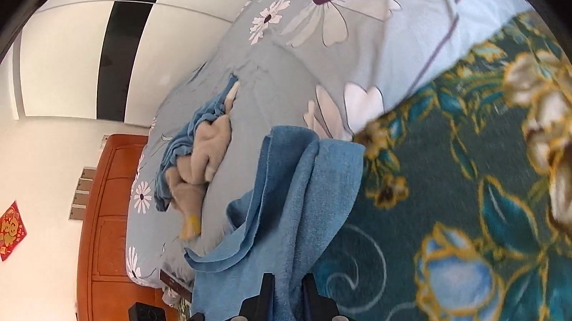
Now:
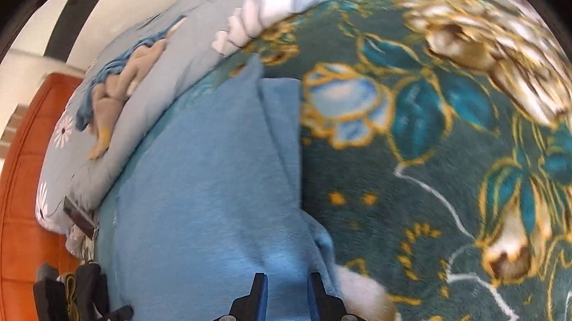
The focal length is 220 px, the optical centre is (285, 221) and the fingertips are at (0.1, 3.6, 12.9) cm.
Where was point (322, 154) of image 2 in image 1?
out of view
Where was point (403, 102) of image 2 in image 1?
[510, 301]
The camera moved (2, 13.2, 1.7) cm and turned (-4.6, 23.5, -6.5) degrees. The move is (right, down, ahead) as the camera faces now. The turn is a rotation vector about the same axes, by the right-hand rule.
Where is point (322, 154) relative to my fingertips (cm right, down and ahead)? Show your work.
Same point in image 1: out of view, so can't triangulate
Depth ≈ 13.7 cm
Right of the camera ≈ 2.4 cm
Down from the camera ≈ -4.4 cm
Offset = (right, down, depth) − fingertips = (2.4, -4.4, 13.7) − (0.1, 3.6, 12.9) = (2.3, -8.0, 0.8) cm
Would the fingertips close on that exact spot? no
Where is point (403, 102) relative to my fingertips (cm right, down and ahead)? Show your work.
Same point in image 1: (510, 301)
Lens distortion: too large to triangulate
Depth ≈ 11.0 cm
Right of the camera ≈ 7.5 cm
Down from the camera ≈ -7.6 cm
Offset = (right, down, depth) − fingertips = (7.5, -7.6, 11.0) − (0.1, 3.6, 12.9) = (7.4, -11.2, -1.9) cm
Would the fingertips close on that exact spot? no
